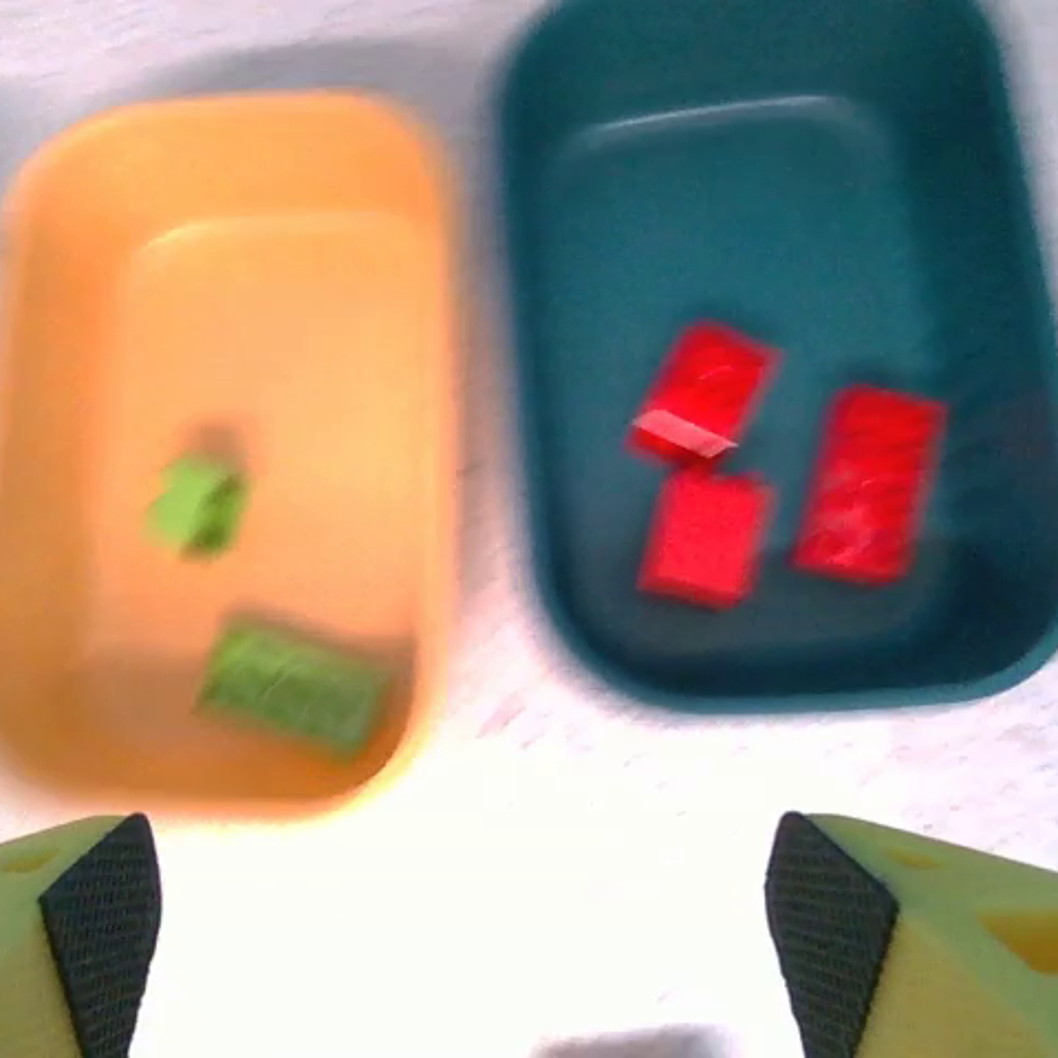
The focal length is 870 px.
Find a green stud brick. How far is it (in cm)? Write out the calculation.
Position in the image: (294, 684)
Endpoints: (209, 661), (377, 714)
Apparent size = √((377 − 209)² + (714 − 661)²) = 176 px
True size ≈ 6.7 cm
Distance from the camera = focal length × true size / apparent size = 870 × 6.7 / 176 = 33.1 cm
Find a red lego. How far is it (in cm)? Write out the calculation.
Position in the image: (880, 446)
Endpoints: (848, 578), (894, 392)
Apparent size = √((894 − 848)² + (578 − 392)²) = 192 px
True size ≈ 6.7 cm
Distance from the camera = focal length × true size / apparent size = 870 × 6.7 / 192 = 30.4 cm
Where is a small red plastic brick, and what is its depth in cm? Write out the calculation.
Position in the image: (708, 519)
Endpoints: (691, 599), (720, 477)
Apparent size = √((720 − 691)² + (599 − 477)²) = 125 px
True size ≈ 4.2 cm
Distance from the camera = focal length × true size / apparent size = 870 × 4.2 / 125 = 29.2 cm
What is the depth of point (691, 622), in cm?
31.2
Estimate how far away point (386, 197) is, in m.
0.34
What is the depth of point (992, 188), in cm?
27.2
